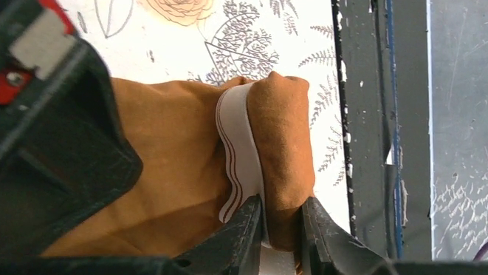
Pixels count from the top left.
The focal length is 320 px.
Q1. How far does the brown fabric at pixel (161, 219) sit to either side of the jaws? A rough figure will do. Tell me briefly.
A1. Maybe 58 mm left.

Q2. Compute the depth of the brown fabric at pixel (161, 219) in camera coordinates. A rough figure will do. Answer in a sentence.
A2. It's about 147 mm away.

